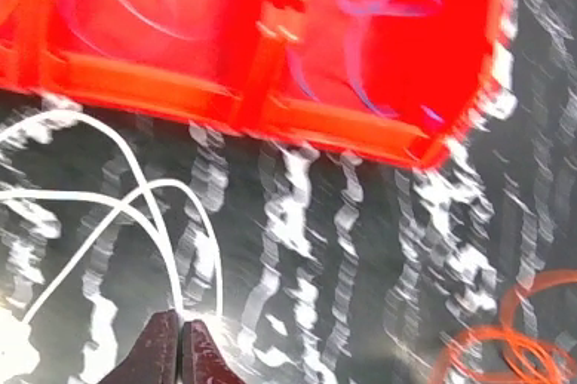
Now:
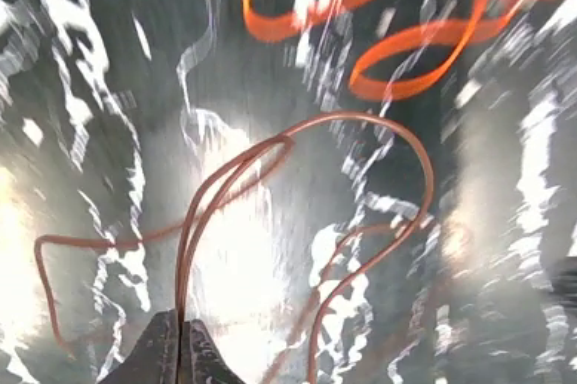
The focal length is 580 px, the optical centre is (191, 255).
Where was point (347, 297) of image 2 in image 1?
out of view
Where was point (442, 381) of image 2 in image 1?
out of view
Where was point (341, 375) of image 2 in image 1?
out of view
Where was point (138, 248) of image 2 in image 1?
out of view
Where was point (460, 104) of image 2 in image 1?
out of view
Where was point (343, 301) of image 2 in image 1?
out of view
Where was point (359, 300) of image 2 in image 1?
out of view
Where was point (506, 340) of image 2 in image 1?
out of view
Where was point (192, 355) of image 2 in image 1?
on the gripper
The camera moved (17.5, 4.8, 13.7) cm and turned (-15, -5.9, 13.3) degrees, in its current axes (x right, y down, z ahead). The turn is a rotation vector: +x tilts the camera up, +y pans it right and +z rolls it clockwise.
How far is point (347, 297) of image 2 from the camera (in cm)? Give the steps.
In image 1: out of view, so can't triangulate
Depth ≈ 26.8 cm
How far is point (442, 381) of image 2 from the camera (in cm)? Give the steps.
In image 1: out of view, so can't triangulate
Depth ≈ 28.3 cm
